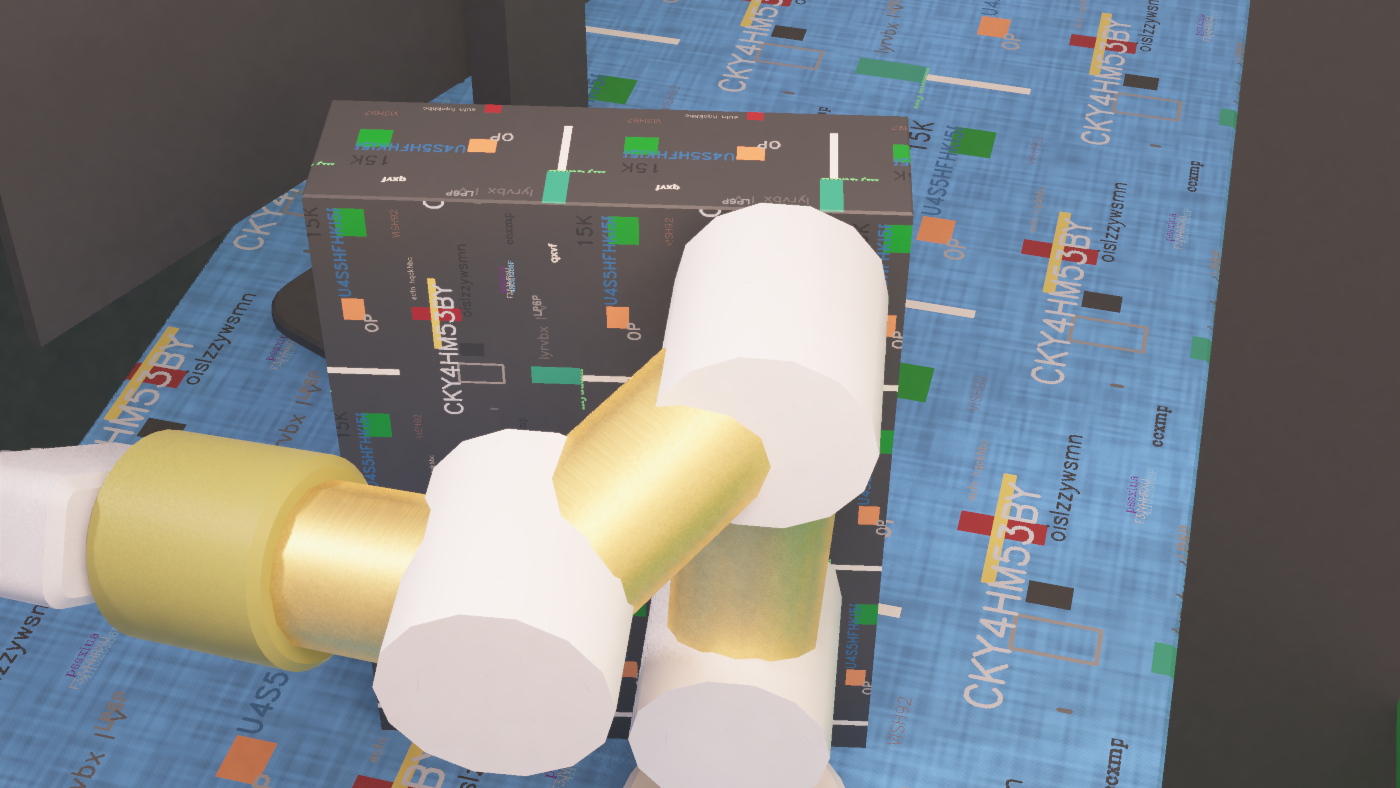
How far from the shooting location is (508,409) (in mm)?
751

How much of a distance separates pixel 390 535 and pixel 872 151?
0.718 feet

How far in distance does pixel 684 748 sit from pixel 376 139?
235 mm

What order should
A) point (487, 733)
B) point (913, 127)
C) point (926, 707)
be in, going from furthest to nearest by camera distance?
point (913, 127), point (926, 707), point (487, 733)

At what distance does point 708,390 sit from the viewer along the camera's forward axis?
0.611m

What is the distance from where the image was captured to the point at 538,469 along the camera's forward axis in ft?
2.006

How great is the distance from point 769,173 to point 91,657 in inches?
15.72

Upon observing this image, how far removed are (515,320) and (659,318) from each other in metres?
0.050

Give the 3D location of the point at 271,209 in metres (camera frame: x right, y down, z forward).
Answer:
(-0.236, -0.102, 1.149)

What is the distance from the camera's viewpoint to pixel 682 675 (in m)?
0.704

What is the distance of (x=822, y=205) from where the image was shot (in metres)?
0.689

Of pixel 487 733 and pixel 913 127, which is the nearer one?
pixel 487 733

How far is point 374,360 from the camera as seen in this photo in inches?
29.07

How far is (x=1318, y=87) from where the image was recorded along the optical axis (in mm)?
2869

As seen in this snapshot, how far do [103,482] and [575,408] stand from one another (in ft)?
0.566

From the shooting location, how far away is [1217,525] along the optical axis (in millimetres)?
2231

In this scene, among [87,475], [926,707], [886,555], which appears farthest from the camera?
[886,555]

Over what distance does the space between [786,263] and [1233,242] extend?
2.078 meters

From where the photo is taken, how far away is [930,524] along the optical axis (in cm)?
96.8

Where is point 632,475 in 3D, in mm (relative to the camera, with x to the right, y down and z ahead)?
(-20, 24, 607)

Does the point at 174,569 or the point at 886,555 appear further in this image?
the point at 886,555

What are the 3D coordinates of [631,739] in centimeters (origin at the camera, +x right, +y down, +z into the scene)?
(-2.4, 11.9, 72.1)

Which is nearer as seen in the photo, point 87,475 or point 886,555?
point 87,475
